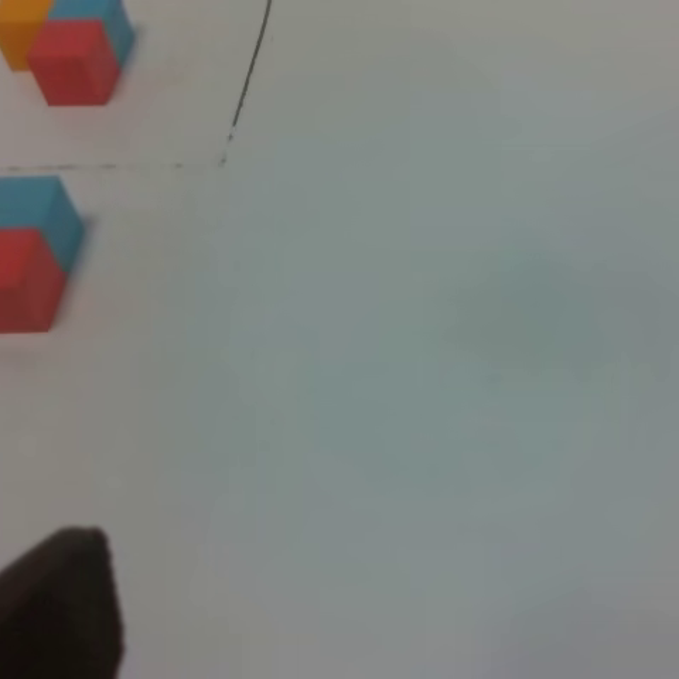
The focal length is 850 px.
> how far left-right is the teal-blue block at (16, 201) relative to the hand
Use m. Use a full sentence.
The horizontal offset in the image from the tool tip to the teal-blue block at (16, 201) is 0.213 m to the left.
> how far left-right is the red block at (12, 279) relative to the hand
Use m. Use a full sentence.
The horizontal offset in the image from the tool tip to the red block at (12, 279) is 0.202 m to the left.
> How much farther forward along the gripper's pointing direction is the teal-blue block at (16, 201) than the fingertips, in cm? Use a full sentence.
Measured along the approach axis, the fingertips are short of the teal-blue block at (16, 201) by 35.9 cm.
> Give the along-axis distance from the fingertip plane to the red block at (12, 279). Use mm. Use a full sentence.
Depth-wise, along the approach, the red block at (12, 279) lies in front of the fingers by 313 mm.
